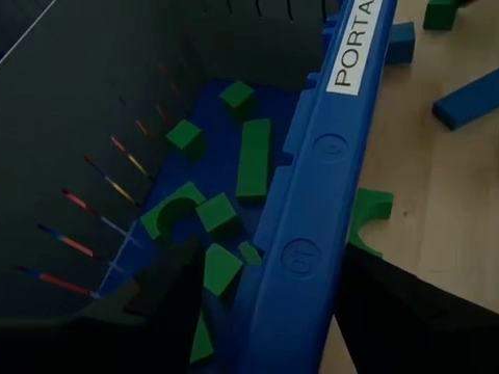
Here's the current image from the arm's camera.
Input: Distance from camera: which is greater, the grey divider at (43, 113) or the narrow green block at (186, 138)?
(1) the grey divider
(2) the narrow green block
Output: 2
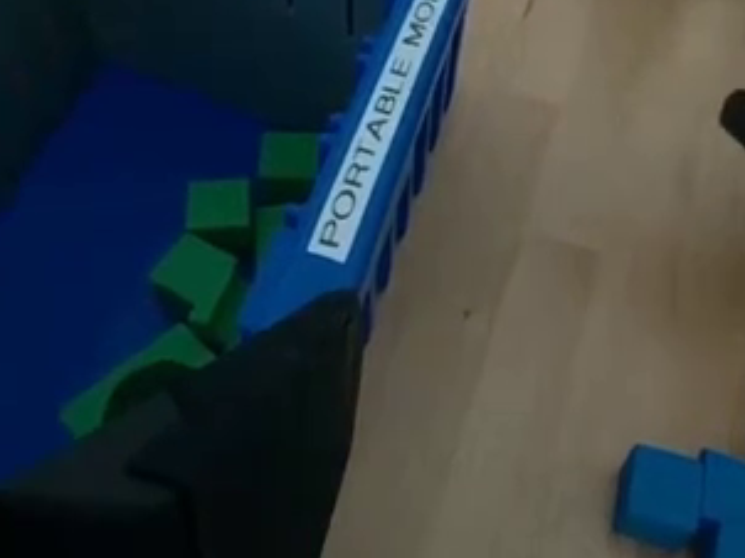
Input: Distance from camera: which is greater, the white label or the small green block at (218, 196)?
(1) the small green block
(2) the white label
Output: 1
